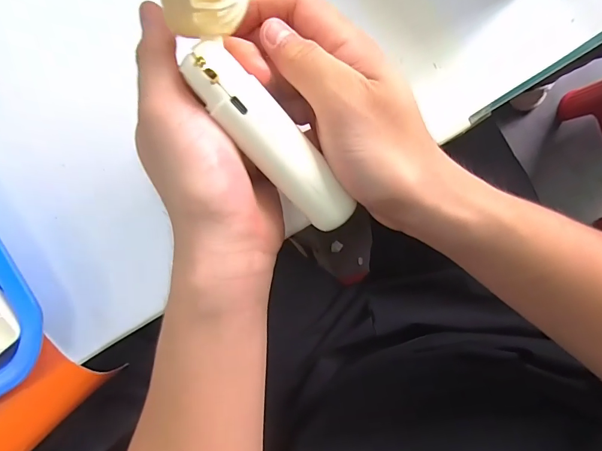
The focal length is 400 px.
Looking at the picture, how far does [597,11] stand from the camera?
0.263 m

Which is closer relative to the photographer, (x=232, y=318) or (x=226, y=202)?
(x=226, y=202)

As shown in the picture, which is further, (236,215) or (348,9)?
(348,9)

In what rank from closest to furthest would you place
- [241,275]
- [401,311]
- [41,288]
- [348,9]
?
1. [241,275]
2. [348,9]
3. [41,288]
4. [401,311]

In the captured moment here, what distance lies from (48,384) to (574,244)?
36.6 centimetres

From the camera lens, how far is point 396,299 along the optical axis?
1.366ft

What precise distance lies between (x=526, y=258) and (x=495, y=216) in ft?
0.093

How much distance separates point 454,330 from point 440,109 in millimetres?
199

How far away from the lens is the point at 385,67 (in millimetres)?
182

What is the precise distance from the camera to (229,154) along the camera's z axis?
7.14 inches

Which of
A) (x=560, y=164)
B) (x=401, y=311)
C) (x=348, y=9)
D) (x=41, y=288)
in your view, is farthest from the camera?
(x=560, y=164)

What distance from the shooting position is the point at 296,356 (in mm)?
407

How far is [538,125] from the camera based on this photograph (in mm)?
968

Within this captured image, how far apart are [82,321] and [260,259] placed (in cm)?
18.0

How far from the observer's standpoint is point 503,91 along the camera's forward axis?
0.268 m

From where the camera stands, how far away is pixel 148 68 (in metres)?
0.184

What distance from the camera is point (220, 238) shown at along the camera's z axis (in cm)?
18.4

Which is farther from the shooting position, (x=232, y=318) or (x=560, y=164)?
(x=560, y=164)

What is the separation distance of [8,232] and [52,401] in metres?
0.136

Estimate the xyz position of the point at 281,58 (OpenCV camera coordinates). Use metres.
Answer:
(-0.009, -0.079, 0.190)

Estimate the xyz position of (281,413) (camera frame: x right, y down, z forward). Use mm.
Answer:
(-18, 176, 374)

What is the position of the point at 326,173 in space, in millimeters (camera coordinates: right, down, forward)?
(12, -25, 194)

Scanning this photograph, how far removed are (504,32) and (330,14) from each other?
0.143 meters
